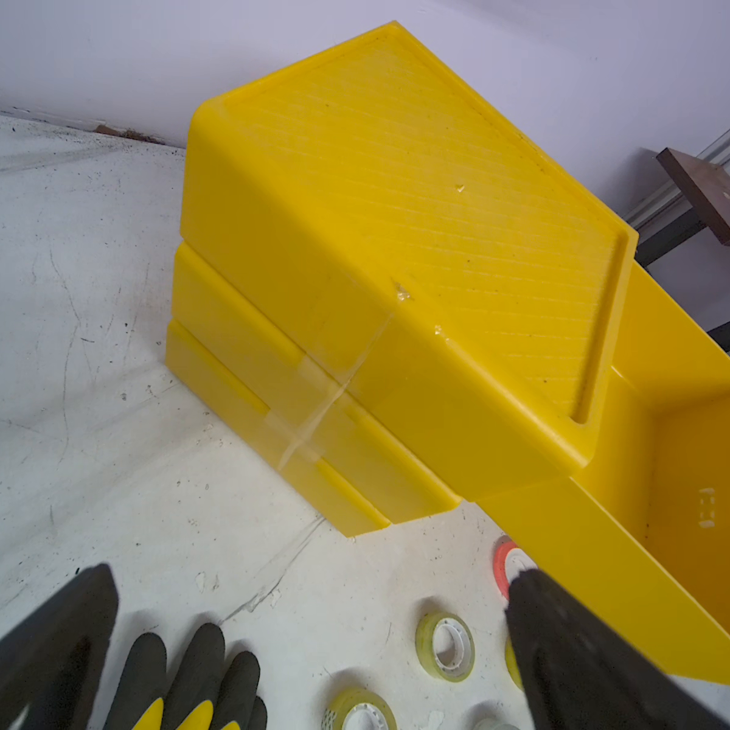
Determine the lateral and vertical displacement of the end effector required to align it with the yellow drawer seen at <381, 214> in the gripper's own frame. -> Go 28 mm right and 60 mm up.
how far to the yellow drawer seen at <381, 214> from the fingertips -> Distance is 142 mm.
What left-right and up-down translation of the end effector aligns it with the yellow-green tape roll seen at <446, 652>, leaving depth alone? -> Approximately 103 mm right and 253 mm down.
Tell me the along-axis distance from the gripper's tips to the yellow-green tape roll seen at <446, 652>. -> Roughly 130 mm.
